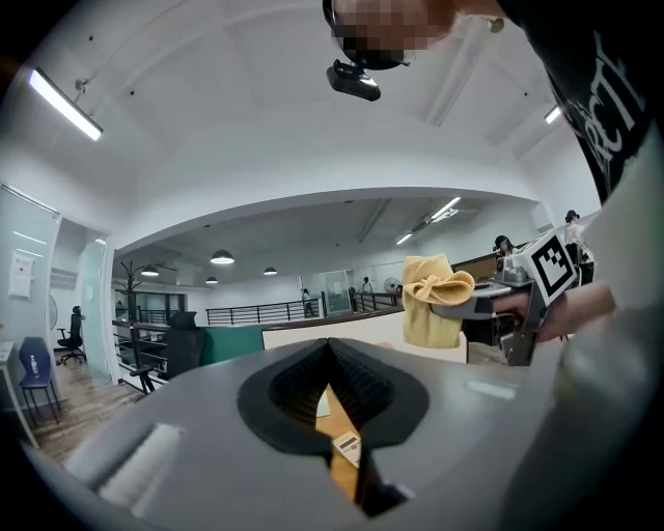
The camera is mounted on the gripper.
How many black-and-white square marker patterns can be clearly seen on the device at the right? There is one marker pattern.
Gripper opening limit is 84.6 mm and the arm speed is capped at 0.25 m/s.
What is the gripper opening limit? 84.6 mm
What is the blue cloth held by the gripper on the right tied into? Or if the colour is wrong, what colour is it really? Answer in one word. Yellow
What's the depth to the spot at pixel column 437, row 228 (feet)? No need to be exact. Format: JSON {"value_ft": 16}
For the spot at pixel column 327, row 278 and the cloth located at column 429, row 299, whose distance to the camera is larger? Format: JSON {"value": "spot at pixel column 327, row 278"}
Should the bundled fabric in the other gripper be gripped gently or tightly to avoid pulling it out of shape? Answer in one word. Gently
